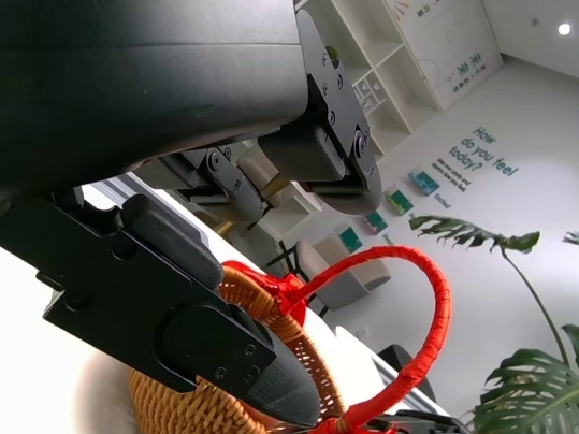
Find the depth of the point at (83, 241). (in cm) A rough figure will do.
8 cm
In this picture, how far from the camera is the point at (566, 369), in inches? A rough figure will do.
59 in
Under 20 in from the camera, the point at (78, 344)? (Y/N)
Y
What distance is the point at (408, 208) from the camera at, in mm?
3374 mm
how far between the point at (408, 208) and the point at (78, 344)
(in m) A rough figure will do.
3.26 m
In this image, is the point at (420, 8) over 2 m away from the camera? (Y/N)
Y
